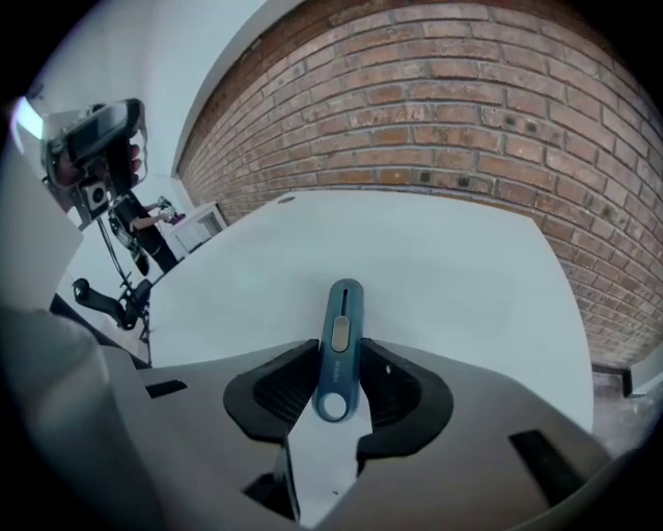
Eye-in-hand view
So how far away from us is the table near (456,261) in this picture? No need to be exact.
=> 7 inches
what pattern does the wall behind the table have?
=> Rows of reddish-brown bricks with mortar lines
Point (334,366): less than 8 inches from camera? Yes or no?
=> yes
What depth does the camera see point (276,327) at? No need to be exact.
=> 6 inches
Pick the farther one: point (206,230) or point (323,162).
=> point (206,230)
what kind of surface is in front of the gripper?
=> It's a plain white tabletop with rounded corners.
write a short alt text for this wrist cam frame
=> A robot gripper's black fingers hold a blue-green utility knife above a white tabletop near a brick wall.
